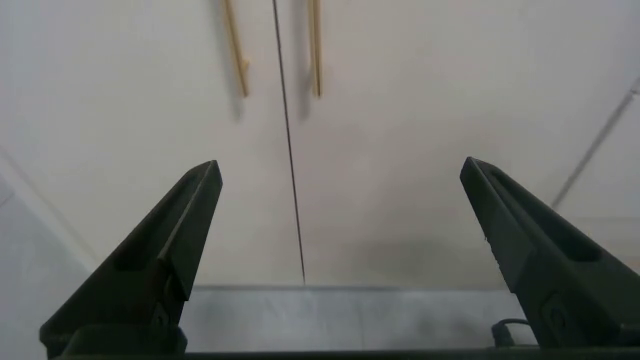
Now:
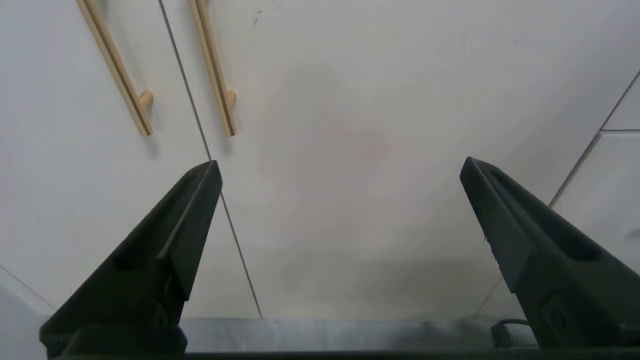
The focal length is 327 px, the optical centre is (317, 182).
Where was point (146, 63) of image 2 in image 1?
[251, 34]
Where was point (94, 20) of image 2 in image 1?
out of view
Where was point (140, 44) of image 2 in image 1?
[249, 17]
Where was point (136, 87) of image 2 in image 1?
[237, 56]
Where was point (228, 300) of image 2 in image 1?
[276, 267]
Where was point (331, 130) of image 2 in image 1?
[397, 92]
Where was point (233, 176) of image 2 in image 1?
[305, 138]
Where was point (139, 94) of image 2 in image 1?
[239, 62]
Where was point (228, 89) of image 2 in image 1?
[316, 56]
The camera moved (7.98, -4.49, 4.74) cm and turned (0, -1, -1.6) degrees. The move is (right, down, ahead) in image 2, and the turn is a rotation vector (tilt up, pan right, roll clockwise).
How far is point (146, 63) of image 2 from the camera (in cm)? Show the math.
Match in image 1: (251, 34)
Lens distortion: small
With the camera's turn undone = (251, 34) rotated by (0, 1, 1.6) degrees = (261, 33)
Parallax in x = 261 − 146 = 115 px
Pixels from centre = 261 − 317 = -56 px
Depth = (focal length × move right − pixels from centre × move ahead) / parallax = (327 × 7.98 − (-56) × 4.74) / 115 = (2609.46 − (-265.44)) / 115 = 2874.9 / 115 = 25.0 cm
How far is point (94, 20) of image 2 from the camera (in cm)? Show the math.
Match in image 1: out of view, so can't triangulate
Depth by eye ≈ 22.3 cm
